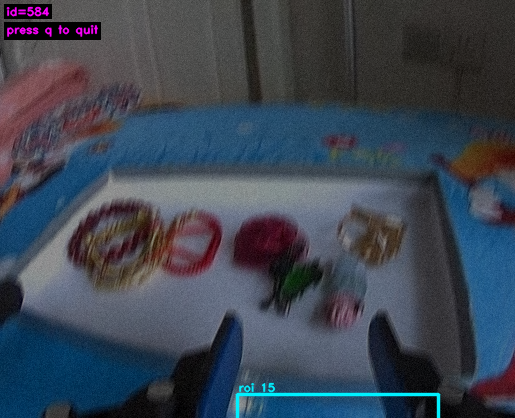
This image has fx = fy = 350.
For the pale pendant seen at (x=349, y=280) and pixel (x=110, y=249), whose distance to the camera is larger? Pixel (x=110, y=249) is farther.
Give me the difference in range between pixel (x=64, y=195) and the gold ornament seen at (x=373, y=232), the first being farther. Approximately 16.4 cm.
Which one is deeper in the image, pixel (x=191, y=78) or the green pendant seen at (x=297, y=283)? Pixel (x=191, y=78) lies farther out.
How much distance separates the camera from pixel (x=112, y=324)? Approximately 20.2 cm.
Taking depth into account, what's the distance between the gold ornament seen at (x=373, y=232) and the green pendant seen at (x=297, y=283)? I get 5.7 cm.
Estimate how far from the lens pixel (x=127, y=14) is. The depth is 94.2 cm.
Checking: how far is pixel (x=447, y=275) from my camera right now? Estimated at 17.5 cm.
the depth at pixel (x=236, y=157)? Pixel (x=236, y=157) sits about 36.9 cm away.
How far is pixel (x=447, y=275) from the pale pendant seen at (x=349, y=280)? Close to 5.7 cm.
